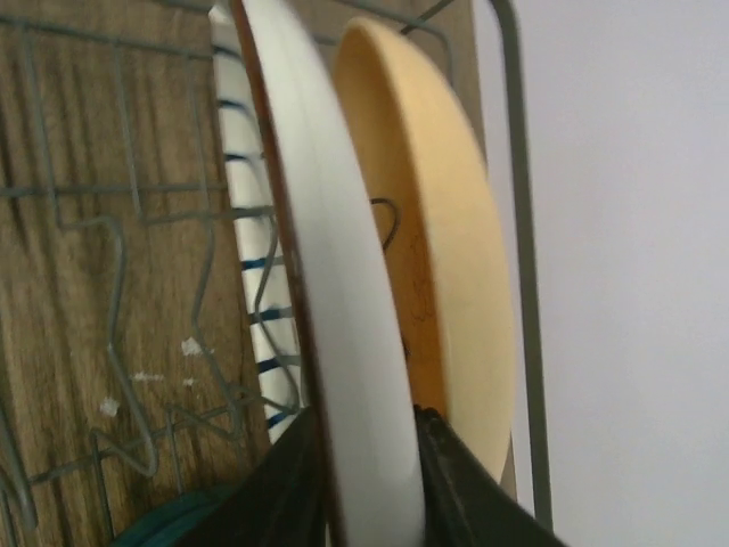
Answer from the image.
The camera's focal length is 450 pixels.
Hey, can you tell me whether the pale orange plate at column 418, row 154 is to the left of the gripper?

No

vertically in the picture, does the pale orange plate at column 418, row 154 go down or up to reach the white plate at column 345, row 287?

Down

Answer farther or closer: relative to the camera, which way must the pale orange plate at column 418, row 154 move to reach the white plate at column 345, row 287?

Closer

